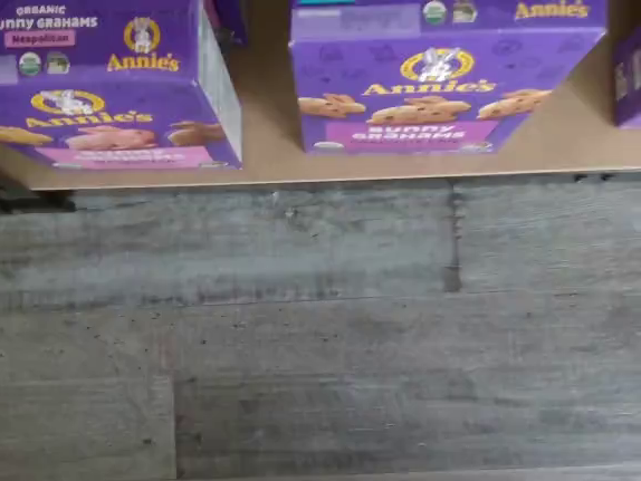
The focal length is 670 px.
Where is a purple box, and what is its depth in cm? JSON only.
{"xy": [399, 75], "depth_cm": 33.6}
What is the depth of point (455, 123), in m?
0.411
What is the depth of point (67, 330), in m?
0.569
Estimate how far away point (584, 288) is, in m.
0.548
